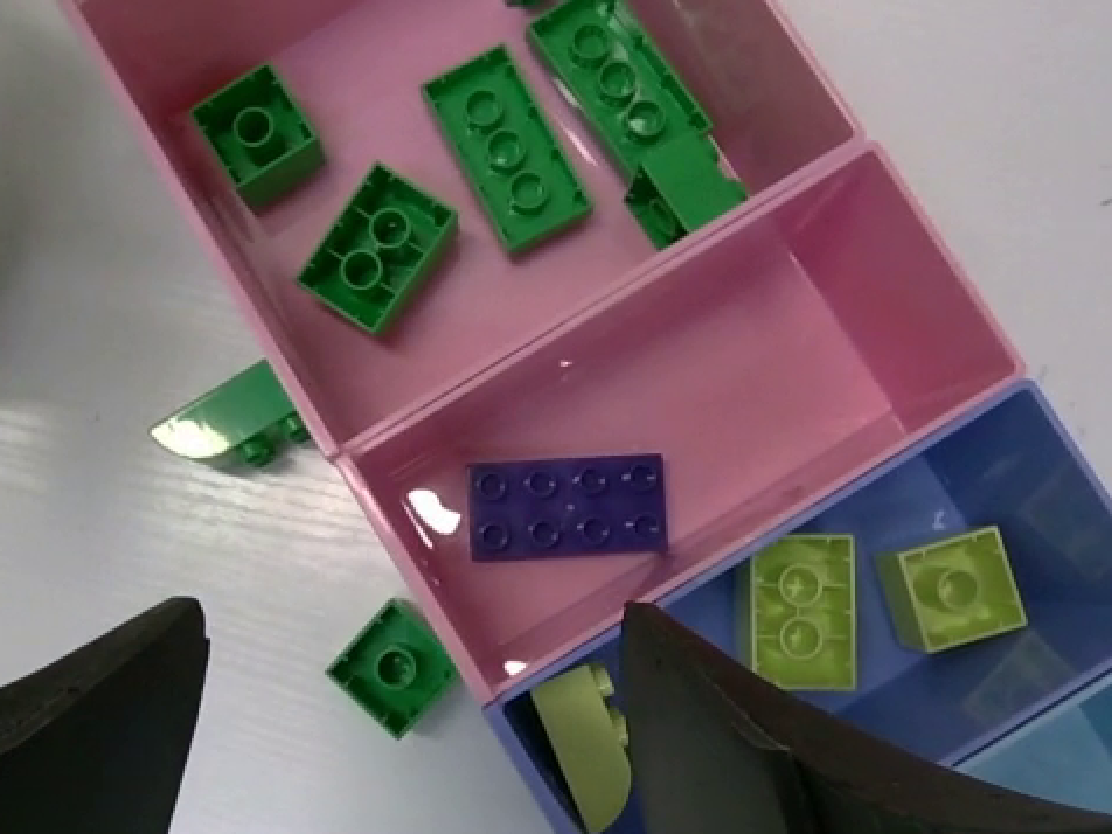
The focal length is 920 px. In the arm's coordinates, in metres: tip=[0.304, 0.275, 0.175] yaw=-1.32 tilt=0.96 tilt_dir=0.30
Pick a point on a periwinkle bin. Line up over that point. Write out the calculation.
Periwinkle bin: at (1054, 480)
Spot straight below the gripper: (444, 613)
Error right in the picture ≈ 0.163 m
Error up in the picture ≈ 0.036 m
Picture right, in the arm's axes = (cos(yaw), sin(yaw)) = (cos(-1.32), sin(-1.32)) = (0.248, -0.969)
Picture up, in the arm's axes = (-sin(yaw), cos(yaw)) = (0.969, 0.248)
Move = error right × picture right + error up × picture up = 0.163 × (0.248, -0.969) + 0.036 × (0.969, 0.248) = (0.075, -0.149) m
Target = tip + move = (0.304, 0.275) + (0.075, -0.149) = (0.379, 0.126) m
Length of the move = √(0.075² + (-0.149)²) = 0.167 m
Lined up to begin with (within 0.02 m)? 0.167 ≥ 0.02, so no
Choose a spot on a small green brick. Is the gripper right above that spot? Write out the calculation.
Small green brick: at (391, 666)
Spot straight below the gripper: (444, 613)
Error right in the picture ≈ -0.020 m
Error up in the picture ≈ -0.019 m
Picture right, in the arm's axes = (cos(yaw), sin(yaw)) = (cos(-1.32), sin(-1.32)) = (0.248, -0.969)
Picture up, in the arm's axes = (-sin(yaw), cos(yaw)) = (0.969, 0.248)
Move = error right × picture right + error up × picture up = -0.020 × (0.248, -0.969) + (-0.019) × (0.969, 0.248) = (-0.023, 0.015) m
Target = tip + move = (0.304, 0.275) + (-0.023, 0.015) = (0.281, 0.290) m
Length of the move = √((-0.023)² + 0.015²) = 0.027 m
Lined up (within 0.02 m)? 0.027 ≥ 0.02, so no
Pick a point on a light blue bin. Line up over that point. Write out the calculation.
Light blue bin: at (1101, 748)
Spot straight below the gripper: (444, 613)
Error right in the picture ≈ 0.206 m
Error up in the picture ≈ -0.045 m
Picture right, in the arm's axes = (cos(yaw), sin(yaw)) = (cos(-1.32), sin(-1.32)) = (0.248, -0.969)
Picture up, in the arm's axes = (-sin(yaw), cos(yaw)) = (0.969, 0.248)
Move = error right × picture right + error up × picture up = 0.206 × (0.248, -0.969) + (-0.045) × (0.969, 0.248) = (0.007, -0.211) m
Target = tip + move = (0.304, 0.275) + (0.007, -0.211) = (0.311, 0.064) m
Length of the move = √(0.007² + (-0.211)²) = 0.211 m
Lined up to begin with (within 0.02 m)? 0.211 ≥ 0.02, so no
